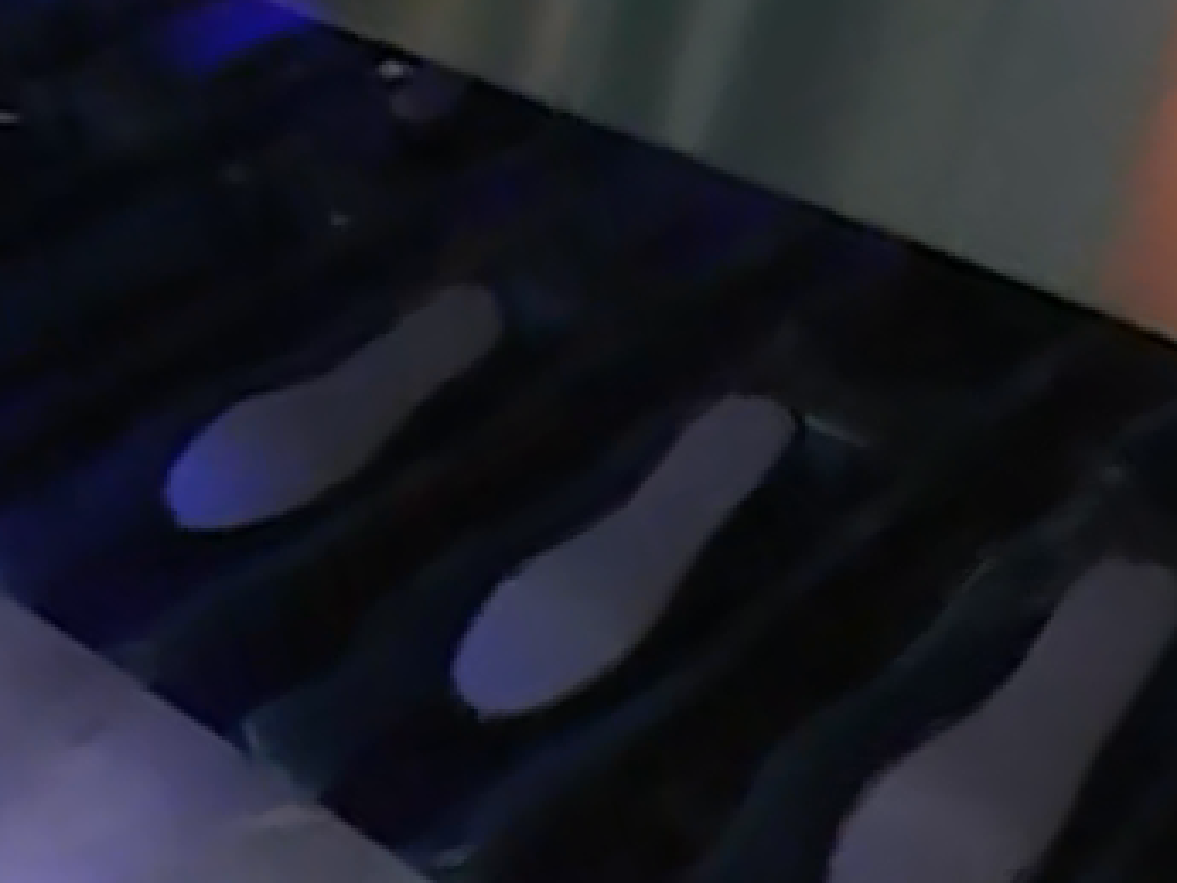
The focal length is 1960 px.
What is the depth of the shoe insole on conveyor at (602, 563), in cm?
87.7
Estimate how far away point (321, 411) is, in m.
0.968
